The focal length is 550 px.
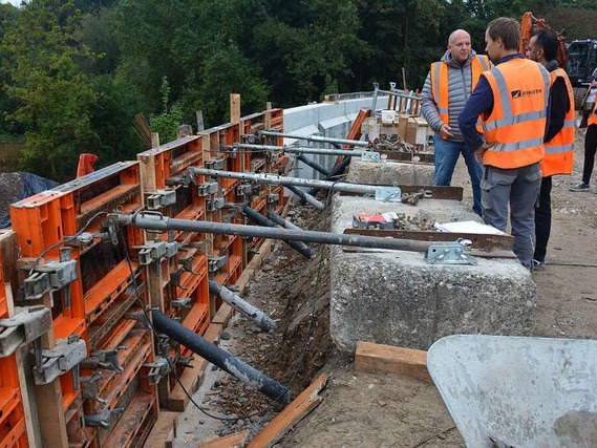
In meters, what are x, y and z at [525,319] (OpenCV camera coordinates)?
(1.24, 0.52, 3.02)

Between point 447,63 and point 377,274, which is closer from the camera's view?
point 377,274

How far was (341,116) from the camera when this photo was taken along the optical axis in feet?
55.0

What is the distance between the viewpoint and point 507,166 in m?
3.87

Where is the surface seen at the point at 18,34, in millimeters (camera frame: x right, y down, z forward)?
(-15267, -10350, 30121)

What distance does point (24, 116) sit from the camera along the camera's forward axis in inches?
1147

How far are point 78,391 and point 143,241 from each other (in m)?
1.28

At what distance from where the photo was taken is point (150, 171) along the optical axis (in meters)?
4.27

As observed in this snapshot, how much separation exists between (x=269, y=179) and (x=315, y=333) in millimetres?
1684

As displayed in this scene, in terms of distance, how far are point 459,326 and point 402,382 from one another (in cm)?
44

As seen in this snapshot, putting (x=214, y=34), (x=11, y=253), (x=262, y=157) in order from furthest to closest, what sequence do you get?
(x=214, y=34), (x=262, y=157), (x=11, y=253)

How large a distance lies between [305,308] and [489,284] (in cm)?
274

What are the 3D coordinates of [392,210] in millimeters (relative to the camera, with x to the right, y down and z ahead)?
(721, -104, 4204)

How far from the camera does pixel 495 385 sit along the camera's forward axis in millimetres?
2125

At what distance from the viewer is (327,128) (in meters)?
14.2

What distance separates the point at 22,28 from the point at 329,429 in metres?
33.4

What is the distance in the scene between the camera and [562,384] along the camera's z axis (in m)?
2.13

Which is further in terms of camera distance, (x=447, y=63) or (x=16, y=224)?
(x=447, y=63)

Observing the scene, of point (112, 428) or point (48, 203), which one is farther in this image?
point (112, 428)

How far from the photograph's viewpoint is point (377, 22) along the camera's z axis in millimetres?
35851

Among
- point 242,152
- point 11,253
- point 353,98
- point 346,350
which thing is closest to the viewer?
point 11,253

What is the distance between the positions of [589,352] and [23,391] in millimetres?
2505

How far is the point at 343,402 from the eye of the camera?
291 centimetres
